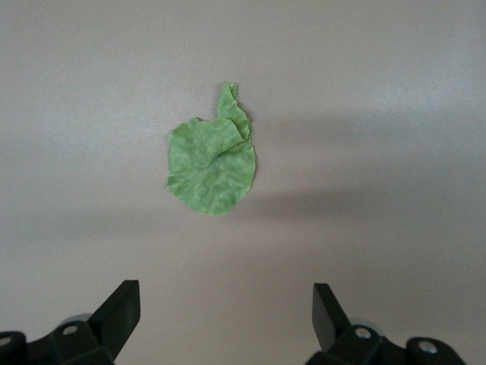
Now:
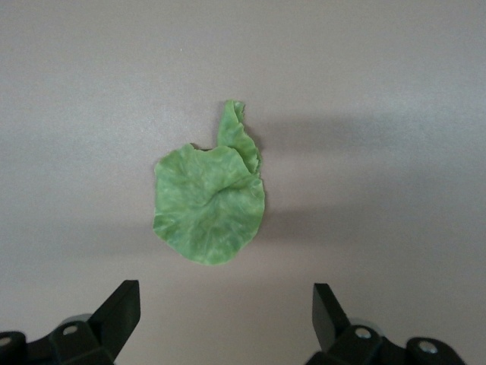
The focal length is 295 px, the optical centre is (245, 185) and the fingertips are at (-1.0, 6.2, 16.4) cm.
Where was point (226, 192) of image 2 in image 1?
[224, 156]
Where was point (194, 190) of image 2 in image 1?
[199, 154]
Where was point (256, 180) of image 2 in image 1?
[248, 146]
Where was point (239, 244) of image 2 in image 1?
[236, 198]
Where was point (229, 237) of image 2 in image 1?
[228, 193]
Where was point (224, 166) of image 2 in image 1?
[222, 134]
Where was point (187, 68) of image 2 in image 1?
[192, 57]
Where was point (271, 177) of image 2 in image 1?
[264, 154]
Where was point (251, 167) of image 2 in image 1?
[244, 135]
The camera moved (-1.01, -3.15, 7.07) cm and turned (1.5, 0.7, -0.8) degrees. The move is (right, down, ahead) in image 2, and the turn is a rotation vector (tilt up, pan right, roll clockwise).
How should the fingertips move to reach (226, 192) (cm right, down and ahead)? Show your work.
Match in image 1: (224, 156)
Lens distortion: small
Corrected for the turn = (224, 156) rotated by (-1.5, -0.7, 0.8) degrees = (221, 163)
Shift in y = 163 - 192 = -29 px
Pixels from centre = 163 - 185 = -22 px
Depth = (focal length · move down - pixels from centre · move ahead) / shift = (295 · (-3.15) - (-22) · 7.07) / (-29) = (-929.25 - (-155.54)) / (-29) = -773.71 / (-29) = 26.7 cm
Right of the camera = (x - centre x) · depth / focal length = (226 - 245) · 26.7 / 295 = -1.7 cm
Down from the camera = (y - centre y) · depth / focal length = (192 - 185) · 26.7 / 295 = 0.6 cm
From the fingertips = (right, down, depth) - fingertips = (-1.7, 0.6, 26.7) - (-1.0, 6.2, 16.4) = (-0.7, -5.6, 10.3) cm
Between the fingers? no
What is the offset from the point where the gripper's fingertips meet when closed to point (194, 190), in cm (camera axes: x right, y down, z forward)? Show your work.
Match in image 1: (199, 154)
Lens distortion: small
Corrected for the turn = (199, 154) rotated by (-1.5, -0.7, 0.8) degrees = (196, 161)
Shift in y = 161 - 190 = -29 px
Pixels from centre = 161 - 185 = -24 px
Depth = (focal length · move down - pixels from centre · move ahead) / shift = (295 · (-3.15) - (-24) · 7.07) / (-29) = (-929.25 - (-169.68)) / (-29) = -759.57 / (-29) = 26.2 cm
Right of the camera = (x - centre x) · depth / focal length = (194 - 245) · 26.2 / 295 = -4.5 cm
Down from the camera = (y - centre y) · depth / focal length = (190 - 185) · 26.2 / 295 = 0.4 cm
From the fingertips = (right, down, depth) - fingertips = (-4.5, 0.4, 26.2) - (-1.0, 6.2, 16.4) = (-3.5, -5.8, 9.8) cm
Between the fingers? no
